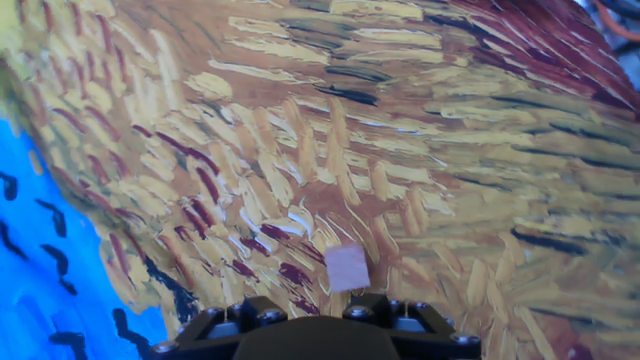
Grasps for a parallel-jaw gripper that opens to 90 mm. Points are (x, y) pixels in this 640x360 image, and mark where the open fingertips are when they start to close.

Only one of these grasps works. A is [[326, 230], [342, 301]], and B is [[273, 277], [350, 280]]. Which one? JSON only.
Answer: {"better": "A", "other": "finger_hits_object"}

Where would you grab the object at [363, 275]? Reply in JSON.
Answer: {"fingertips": [[314, 267], [379, 259]]}

